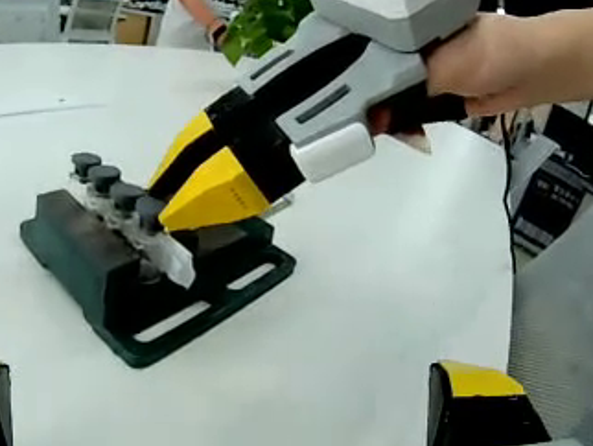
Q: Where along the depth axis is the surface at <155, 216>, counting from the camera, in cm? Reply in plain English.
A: Approximately 17.7 centimetres.
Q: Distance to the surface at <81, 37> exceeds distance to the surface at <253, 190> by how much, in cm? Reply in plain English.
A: Around 206.7 centimetres deeper.
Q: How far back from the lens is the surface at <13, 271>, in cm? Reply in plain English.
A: The depth is 19.1 centimetres.
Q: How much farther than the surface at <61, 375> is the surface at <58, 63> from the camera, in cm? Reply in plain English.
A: Around 52.7 centimetres deeper.
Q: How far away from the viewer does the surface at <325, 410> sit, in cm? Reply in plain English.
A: Its depth is about 19.2 centimetres.
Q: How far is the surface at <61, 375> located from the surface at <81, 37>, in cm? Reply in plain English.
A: Straight line: 285.5 centimetres.
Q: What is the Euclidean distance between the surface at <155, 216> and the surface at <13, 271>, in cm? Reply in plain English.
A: They're about 11.0 centimetres apart.
